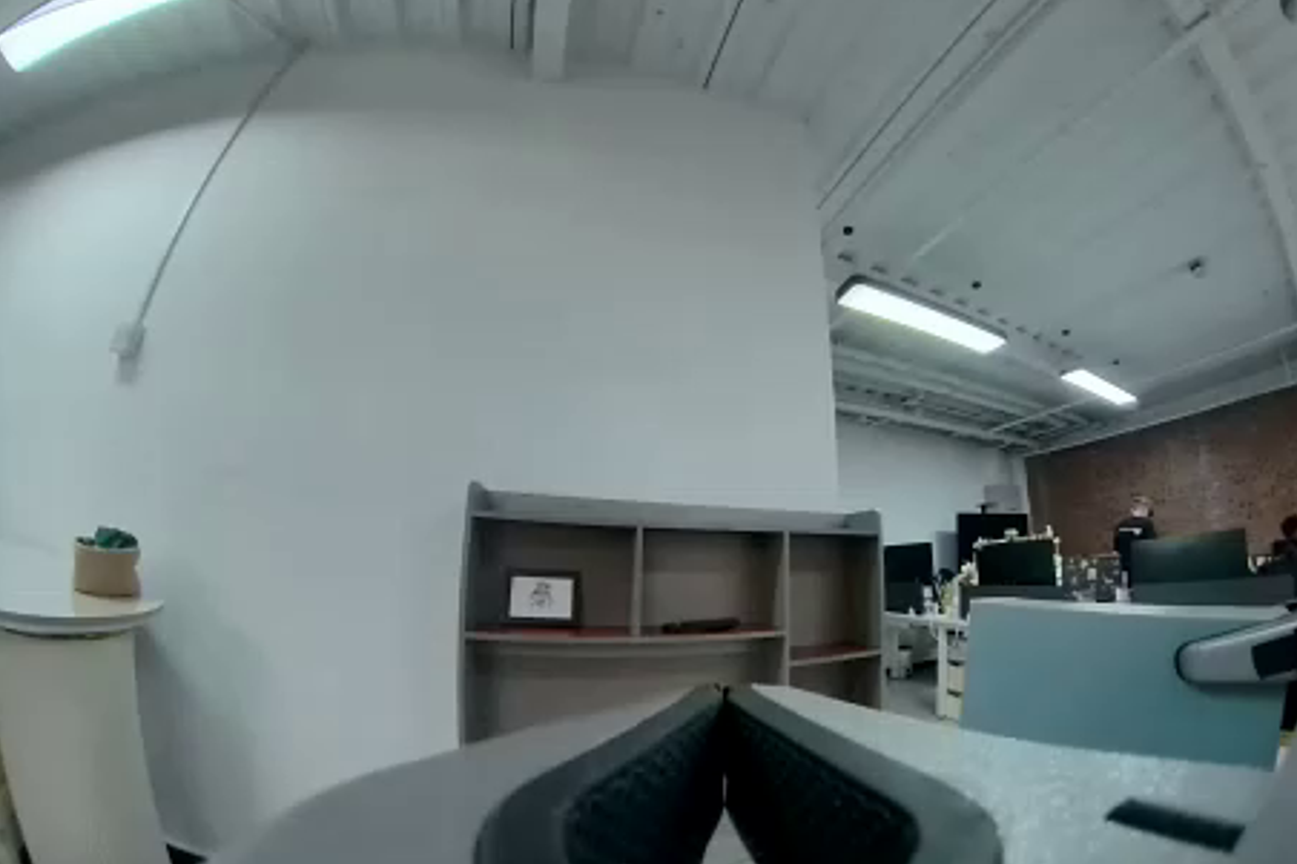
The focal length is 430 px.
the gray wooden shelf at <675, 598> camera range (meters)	0.91
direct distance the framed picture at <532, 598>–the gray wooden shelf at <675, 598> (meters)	0.30
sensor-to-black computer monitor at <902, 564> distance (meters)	3.56
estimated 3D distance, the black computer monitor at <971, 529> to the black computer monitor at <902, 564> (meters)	1.18
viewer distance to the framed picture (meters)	0.79
